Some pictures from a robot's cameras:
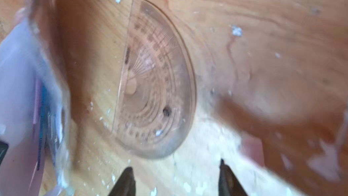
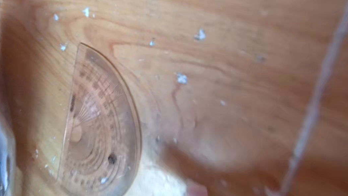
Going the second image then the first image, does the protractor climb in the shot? yes
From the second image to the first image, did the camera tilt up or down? down
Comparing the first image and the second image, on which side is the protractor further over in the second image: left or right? left
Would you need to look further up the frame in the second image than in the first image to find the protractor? no
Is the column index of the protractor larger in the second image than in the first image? no
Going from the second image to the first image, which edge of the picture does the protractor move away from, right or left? left
